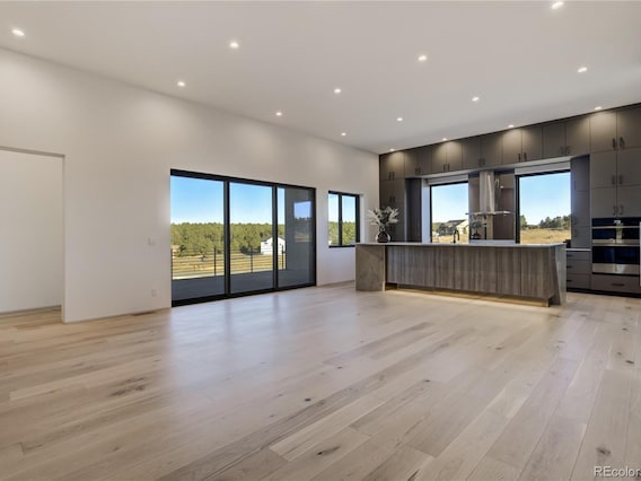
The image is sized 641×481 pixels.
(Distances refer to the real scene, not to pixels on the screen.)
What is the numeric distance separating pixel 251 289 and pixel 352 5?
4.86 metres

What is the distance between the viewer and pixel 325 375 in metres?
2.70

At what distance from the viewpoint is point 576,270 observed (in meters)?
6.74

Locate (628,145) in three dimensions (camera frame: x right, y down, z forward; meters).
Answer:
(5.24, -1.63, 6.21)

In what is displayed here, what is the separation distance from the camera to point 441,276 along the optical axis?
629 cm

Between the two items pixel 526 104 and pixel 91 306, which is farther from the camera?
pixel 526 104

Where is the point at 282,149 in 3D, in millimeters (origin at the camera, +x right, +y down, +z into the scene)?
(-785, -1857, 7113)

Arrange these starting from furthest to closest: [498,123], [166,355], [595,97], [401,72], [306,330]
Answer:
[498,123], [595,97], [401,72], [306,330], [166,355]

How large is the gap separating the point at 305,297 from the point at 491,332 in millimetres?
3211

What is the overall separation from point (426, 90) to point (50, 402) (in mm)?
5757

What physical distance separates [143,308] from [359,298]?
11.4ft

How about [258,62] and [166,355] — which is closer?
[166,355]

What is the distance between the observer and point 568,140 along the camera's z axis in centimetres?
679

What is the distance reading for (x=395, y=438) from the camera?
186 centimetres

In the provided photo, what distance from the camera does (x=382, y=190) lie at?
31.2 feet

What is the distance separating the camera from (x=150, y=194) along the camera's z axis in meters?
5.20

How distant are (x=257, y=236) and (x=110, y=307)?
278cm

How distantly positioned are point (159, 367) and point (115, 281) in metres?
2.58

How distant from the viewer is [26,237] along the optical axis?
528cm

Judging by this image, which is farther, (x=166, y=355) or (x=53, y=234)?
(x=53, y=234)

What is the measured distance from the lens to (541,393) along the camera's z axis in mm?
2411

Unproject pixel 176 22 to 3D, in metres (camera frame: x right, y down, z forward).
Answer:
(-1.48, -2.24, 3.52)

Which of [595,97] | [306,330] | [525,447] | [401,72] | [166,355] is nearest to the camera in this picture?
[525,447]
